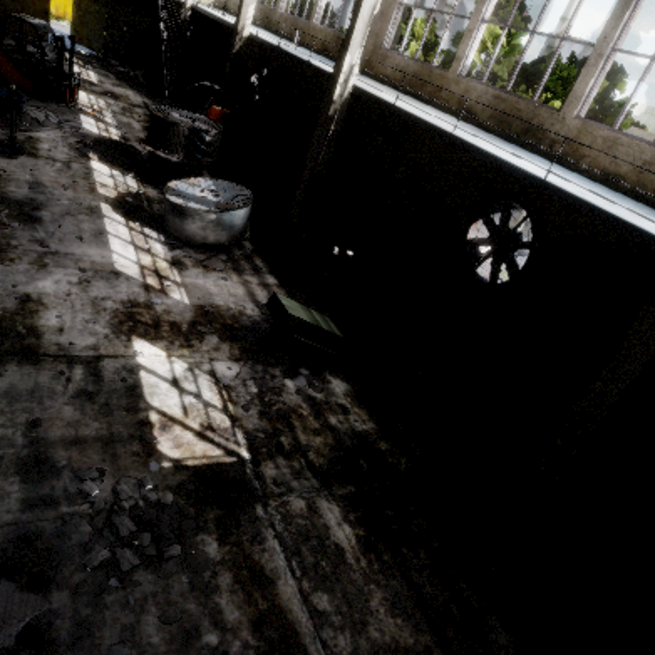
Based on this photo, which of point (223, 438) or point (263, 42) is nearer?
point (223, 438)

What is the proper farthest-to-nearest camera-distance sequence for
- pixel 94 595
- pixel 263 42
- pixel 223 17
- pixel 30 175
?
pixel 223 17
pixel 263 42
pixel 30 175
pixel 94 595

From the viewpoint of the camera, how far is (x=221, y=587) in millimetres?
5455

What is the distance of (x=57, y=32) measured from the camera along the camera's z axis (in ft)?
115

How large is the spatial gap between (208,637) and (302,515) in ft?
6.33

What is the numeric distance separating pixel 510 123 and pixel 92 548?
12159 mm

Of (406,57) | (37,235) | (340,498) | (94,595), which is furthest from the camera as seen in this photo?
(406,57)

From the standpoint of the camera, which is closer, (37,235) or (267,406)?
(267,406)

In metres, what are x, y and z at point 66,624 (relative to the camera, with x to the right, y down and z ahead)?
(-2.35, 2.67, 4.64)

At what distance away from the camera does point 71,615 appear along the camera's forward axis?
4720 mm

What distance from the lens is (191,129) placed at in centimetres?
1446

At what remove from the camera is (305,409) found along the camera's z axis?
333 inches

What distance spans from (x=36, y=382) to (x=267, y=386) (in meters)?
3.38

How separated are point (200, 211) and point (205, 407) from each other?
5583 mm

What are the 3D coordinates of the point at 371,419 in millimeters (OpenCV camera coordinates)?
(690, 1513, 8794)

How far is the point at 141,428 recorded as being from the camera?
6958 millimetres

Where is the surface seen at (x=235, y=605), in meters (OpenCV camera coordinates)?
(-0.94, 2.82, 5.34)

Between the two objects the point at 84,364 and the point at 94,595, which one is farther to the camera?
the point at 84,364

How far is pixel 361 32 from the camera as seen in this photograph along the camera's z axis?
13.1m

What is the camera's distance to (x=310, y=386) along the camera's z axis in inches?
356

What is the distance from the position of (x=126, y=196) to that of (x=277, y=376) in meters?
7.57

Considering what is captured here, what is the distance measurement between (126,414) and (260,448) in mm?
1875

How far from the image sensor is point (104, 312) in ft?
29.3
